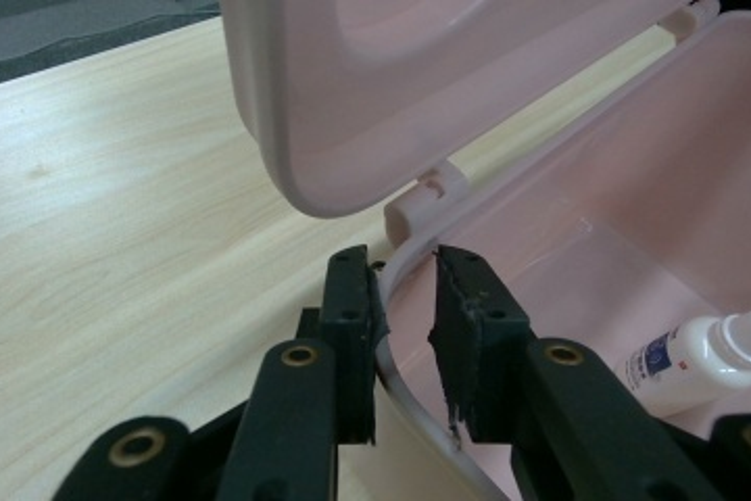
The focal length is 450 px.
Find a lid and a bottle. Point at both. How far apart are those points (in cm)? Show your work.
Lid: pixel (378, 80), depth ~ 8.1 cm
Bottle: pixel (704, 362), depth ~ 17.1 cm
Gap across the image ~ 14.6 cm
Depth gap = 17.1 - 8.1 = 9.0 cm
Distance = sqrt(gap across the image**2 + depth gap**2) = sqrt(14.6**2 + 9.0**2) = 17.2 cm
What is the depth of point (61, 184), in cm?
24.3
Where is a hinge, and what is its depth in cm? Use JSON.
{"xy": [439, 191], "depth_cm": 11.6}
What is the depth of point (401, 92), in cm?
8.8
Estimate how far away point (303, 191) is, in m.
0.085
